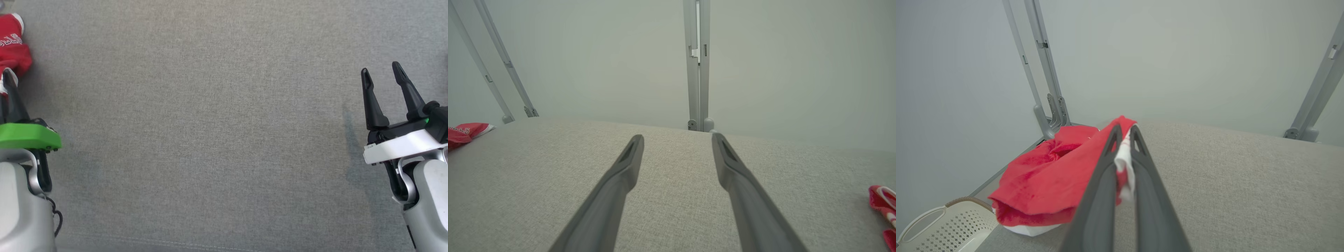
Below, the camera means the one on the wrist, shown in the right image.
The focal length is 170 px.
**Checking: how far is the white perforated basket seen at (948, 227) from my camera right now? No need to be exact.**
47 cm

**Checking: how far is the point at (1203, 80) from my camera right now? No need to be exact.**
59 cm

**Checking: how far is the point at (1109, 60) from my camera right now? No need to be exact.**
69 cm

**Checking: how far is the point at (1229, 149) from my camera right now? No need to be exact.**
30 cm

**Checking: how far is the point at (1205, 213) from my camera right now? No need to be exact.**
21 cm

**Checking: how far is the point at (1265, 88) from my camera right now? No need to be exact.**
53 cm

